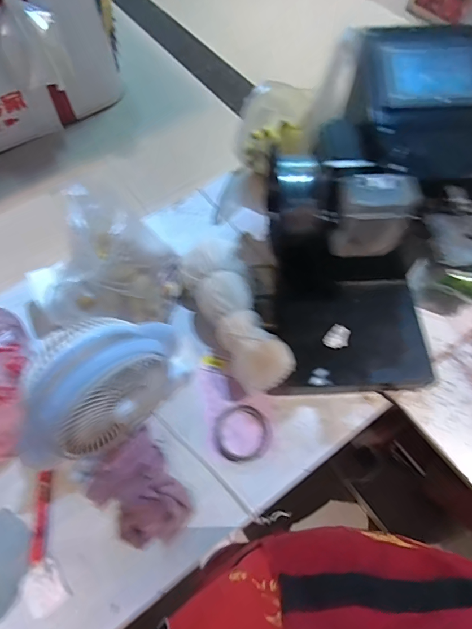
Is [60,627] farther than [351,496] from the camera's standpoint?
No

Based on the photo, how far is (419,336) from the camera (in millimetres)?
658

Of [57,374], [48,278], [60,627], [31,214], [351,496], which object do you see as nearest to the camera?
[57,374]

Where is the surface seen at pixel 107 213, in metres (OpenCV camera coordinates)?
(-0.752, -0.590, 2.228)

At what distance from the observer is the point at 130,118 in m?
2.16

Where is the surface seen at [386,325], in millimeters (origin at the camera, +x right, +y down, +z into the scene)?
(262, 19, 662)

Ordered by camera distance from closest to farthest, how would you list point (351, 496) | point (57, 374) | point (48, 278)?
1. point (57, 374)
2. point (48, 278)
3. point (351, 496)

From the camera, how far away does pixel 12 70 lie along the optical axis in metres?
1.72

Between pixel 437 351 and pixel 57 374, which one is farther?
pixel 437 351

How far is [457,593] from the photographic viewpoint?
259 mm

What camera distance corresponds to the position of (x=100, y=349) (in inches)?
19.49

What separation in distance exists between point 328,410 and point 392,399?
0.390 ft

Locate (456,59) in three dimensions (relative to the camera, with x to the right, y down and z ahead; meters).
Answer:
(0.260, -0.300, 0.449)

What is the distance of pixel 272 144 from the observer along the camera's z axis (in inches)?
29.80

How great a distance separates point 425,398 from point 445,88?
18.97 inches

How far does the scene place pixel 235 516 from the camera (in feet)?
1.95

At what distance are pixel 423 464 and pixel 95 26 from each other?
228.5cm

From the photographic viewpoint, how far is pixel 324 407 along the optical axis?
0.66 metres

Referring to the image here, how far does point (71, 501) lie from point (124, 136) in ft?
6.81

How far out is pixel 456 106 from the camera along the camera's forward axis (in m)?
0.43

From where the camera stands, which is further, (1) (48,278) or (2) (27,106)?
(2) (27,106)

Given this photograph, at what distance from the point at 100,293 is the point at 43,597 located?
0.45 metres

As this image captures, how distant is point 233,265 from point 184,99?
186.2 cm
